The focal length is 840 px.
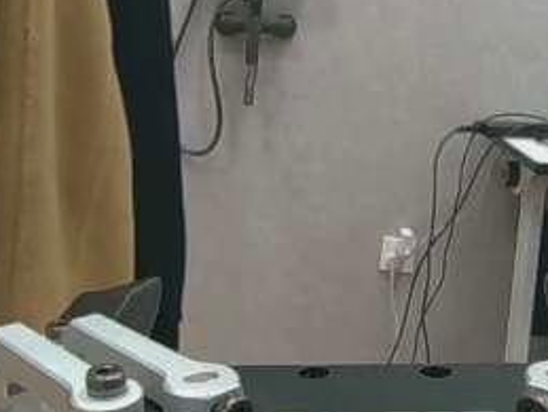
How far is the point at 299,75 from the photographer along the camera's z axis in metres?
2.058

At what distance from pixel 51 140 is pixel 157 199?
0.972ft

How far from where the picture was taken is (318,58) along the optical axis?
2.047 meters

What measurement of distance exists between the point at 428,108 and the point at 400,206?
10.17 inches

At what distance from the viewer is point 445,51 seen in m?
2.034

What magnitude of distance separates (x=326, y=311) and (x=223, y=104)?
600 mm

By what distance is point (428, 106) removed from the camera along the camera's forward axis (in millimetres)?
2068

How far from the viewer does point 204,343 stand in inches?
87.69

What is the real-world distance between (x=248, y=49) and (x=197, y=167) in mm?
331

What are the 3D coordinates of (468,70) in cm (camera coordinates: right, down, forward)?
(48.7, -33.9, 204.4)

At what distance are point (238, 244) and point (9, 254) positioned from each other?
5.092 ft

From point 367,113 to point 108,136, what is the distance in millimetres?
1437

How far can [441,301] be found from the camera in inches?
84.48

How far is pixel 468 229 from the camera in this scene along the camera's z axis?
6.885ft

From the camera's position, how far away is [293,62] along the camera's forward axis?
6.729ft

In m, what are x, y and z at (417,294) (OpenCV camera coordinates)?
(0.368, 0.222, 2.156)

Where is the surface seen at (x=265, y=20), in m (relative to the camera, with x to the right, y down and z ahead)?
(-0.020, -0.452, 1.987)

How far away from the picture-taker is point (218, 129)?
82.39 inches
